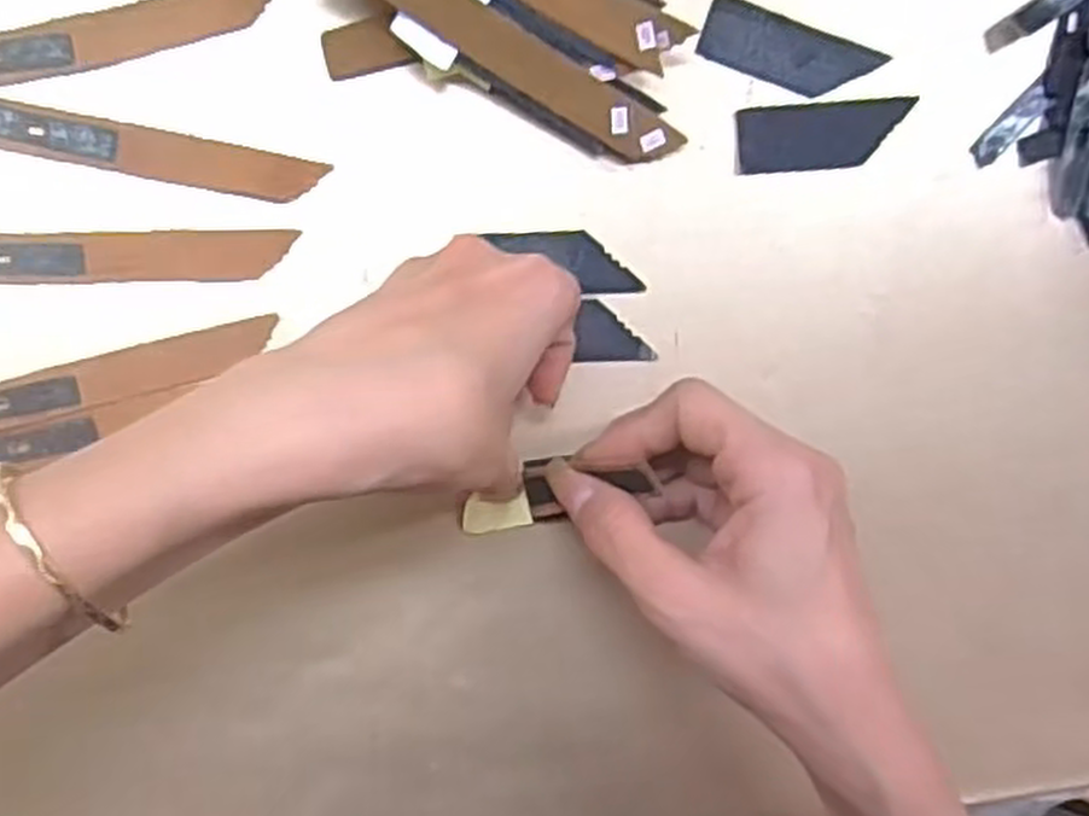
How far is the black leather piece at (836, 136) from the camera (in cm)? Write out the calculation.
Opposite edges: (735, 118), (914, 107)
Real size ~ 6.4 cm
Size in pixels = sqrt((914 - 735)**2 + (118 - 107)**2) = 179 px
Focal length ~ 960 px
Depth = focal length * real size / size in pixels = 960 * 6.4 / 179 = 34.3 cm
